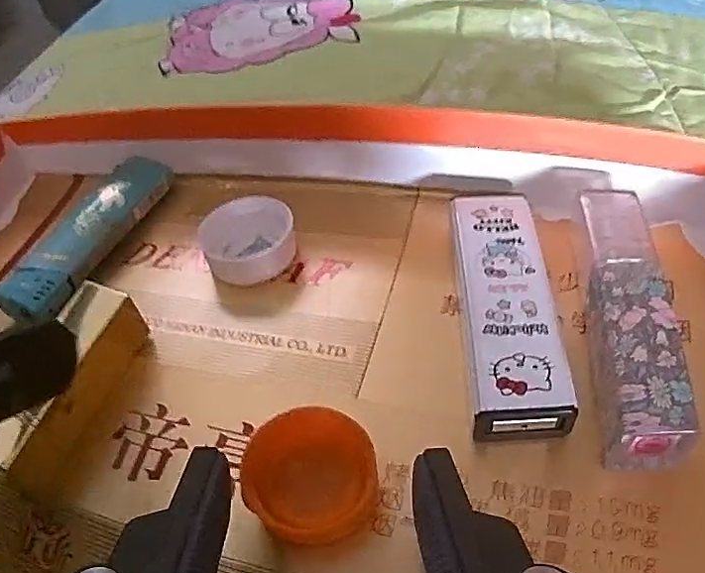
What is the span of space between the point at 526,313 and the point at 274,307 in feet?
0.239

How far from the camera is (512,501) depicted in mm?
131

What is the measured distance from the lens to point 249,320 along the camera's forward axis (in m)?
0.177

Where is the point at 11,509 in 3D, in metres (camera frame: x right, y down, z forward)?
(-0.094, 0.061, 0.143)

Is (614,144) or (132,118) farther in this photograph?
(132,118)

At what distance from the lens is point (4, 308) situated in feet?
0.598

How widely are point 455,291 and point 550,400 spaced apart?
5.1cm

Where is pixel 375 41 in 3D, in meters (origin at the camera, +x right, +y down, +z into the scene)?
(0.012, -0.123, 0.291)

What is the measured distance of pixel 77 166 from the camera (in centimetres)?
24.2

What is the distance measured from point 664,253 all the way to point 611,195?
0.083 ft

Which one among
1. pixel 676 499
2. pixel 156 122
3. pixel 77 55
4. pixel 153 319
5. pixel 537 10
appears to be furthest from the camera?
pixel 77 55

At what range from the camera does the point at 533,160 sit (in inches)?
7.33

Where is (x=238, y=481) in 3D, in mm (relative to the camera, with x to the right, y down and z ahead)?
(-25, 43, 129)

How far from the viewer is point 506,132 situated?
0.603 feet

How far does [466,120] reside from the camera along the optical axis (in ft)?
0.606

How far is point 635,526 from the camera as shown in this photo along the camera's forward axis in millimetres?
122

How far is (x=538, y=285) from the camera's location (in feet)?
0.516

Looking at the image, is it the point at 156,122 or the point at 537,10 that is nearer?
the point at 156,122

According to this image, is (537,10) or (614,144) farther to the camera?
(537,10)

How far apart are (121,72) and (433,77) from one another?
180 mm

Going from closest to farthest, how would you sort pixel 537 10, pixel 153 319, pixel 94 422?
pixel 94 422 → pixel 153 319 → pixel 537 10

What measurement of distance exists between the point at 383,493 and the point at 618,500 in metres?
0.056

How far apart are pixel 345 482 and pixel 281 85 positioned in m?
0.201
